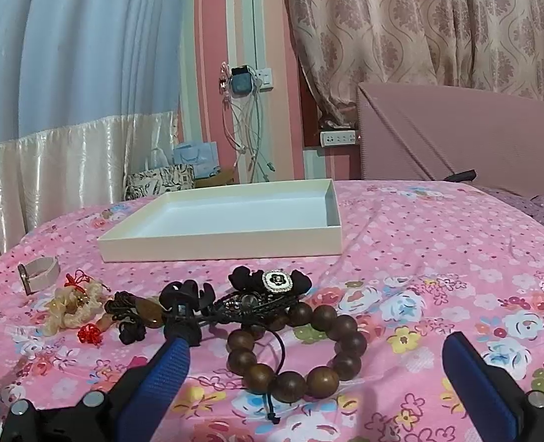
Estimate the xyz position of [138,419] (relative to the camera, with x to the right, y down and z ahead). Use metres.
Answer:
(-0.040, 0.054, 0.068)

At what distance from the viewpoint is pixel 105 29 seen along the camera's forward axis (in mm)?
689

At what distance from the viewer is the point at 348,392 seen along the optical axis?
0.512ft

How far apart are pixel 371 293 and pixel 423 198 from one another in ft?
0.990

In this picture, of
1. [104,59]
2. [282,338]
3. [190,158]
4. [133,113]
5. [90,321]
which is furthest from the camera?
[190,158]

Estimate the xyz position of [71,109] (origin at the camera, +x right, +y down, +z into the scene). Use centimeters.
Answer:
(-57.1, -31.8, 68.8)

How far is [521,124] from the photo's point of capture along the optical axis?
3.203 ft

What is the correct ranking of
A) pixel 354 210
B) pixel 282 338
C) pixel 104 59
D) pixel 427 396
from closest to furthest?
pixel 427 396 → pixel 282 338 → pixel 354 210 → pixel 104 59

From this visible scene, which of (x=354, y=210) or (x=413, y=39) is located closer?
(x=354, y=210)

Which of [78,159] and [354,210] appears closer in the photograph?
[354,210]

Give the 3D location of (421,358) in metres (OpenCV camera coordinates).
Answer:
(0.096, 0.089, 0.168)

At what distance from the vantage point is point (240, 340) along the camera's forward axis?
201mm

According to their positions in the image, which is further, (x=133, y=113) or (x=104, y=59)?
(x=133, y=113)

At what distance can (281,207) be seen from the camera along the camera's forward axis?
52.2 centimetres

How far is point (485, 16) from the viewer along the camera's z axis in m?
0.879

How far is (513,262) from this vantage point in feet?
0.826

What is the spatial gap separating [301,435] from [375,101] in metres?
1.175

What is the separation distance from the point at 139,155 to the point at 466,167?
1.281m

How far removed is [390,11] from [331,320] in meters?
1.293

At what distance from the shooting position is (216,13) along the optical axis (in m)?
1.122

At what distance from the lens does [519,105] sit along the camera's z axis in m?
0.974

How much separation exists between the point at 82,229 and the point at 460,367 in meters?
0.633

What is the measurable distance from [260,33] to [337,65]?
35.7 centimetres
